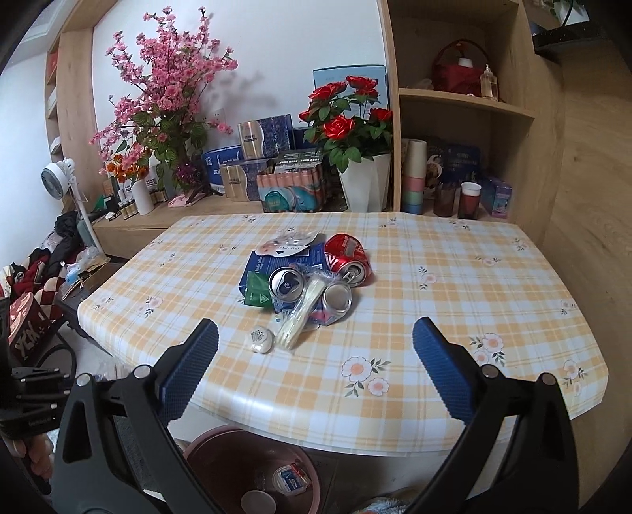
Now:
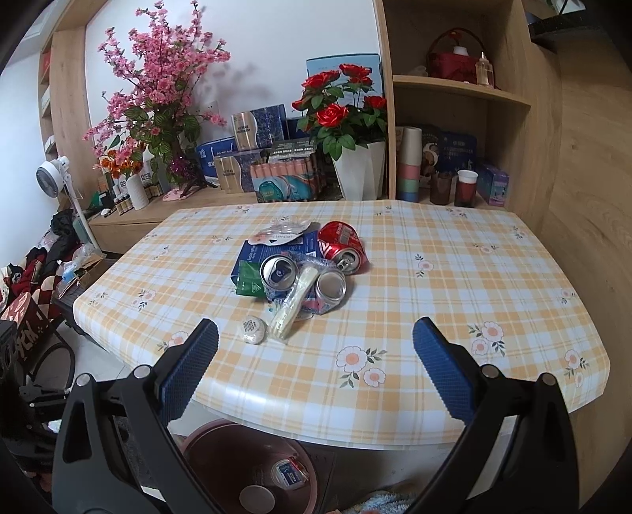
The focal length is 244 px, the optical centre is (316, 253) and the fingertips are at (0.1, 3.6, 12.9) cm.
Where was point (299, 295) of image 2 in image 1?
[306, 306]
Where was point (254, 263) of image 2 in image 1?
[262, 275]
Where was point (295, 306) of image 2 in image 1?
[302, 318]
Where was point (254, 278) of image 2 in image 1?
[262, 289]
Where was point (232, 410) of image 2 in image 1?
[239, 417]
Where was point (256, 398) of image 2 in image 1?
[263, 405]
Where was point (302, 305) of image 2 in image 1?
[309, 316]
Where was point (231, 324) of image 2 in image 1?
[238, 333]
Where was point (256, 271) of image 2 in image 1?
[264, 282]
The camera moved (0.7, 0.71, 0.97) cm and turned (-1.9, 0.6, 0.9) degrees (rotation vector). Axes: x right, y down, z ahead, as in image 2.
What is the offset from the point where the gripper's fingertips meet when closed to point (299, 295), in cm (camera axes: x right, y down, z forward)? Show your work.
In image 1: (306, 306)
Lens distortion: small
Without the rotation = (306, 306) rotated by (1.9, -0.6, -0.9) degrees = (304, 298)
Parallax in x = 304 - 299 = 5 px, too small to triangulate
Estimated depth ≈ 33.8 cm
Right of the camera = (x - centre x) × depth / focal length = (299 - 316) × 33.8 / 244 = -2.4 cm
Down from the camera = (y - centre y) × depth / focal length = (295 - 253) × 33.8 / 244 = 5.8 cm
Offset = (right, down, depth) - fingertips = (-2.4, 5.8, 33.8) - (0.1, 3.6, 12.9) = (-2.5, 2.2, 20.9) cm
Would closing now pinch that exact spot? no
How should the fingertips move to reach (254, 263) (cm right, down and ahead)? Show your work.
In image 1: (262, 275)
Lens distortion: small
Without the rotation = (262, 275) rotated by (1.9, -0.6, -0.9) degrees = (260, 268)
Parallax in x = 260 - 254 = 6 px, too small to triangulate
Estimated depth ≈ 37.1 cm
Right of the camera ≈ -9.7 cm
Down from the camera ≈ 1.6 cm
Offset = (right, down, depth) - fingertips = (-9.7, 1.6, 37.1) - (0.1, 3.6, 12.9) = (-9.8, -2.0, 24.2) cm
Would closing now pinch that exact spot? no
